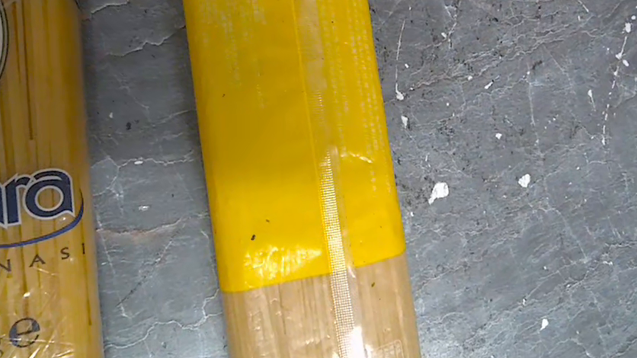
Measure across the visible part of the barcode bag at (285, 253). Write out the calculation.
Actual size ≈ 8.1 cm
Opposite edges: (217, 264), (403, 236)
Size in pixels = √((403 − 217)² + (264 − 236)²) = 188 px
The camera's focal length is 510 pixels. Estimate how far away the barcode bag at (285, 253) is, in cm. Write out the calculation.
Depth = focal length × actual size ÷ size in pixels = 510 × 8.1 ÷ 188 = 22.0 cm
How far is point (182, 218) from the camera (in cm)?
22.7
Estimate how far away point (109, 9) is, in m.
0.23
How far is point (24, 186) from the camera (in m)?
0.18
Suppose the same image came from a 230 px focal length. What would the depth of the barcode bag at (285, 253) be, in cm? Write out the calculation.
Depth = focal length × actual size ÷ size in pixels = 230 × 8.1 ÷ 188 = 9.9 cm
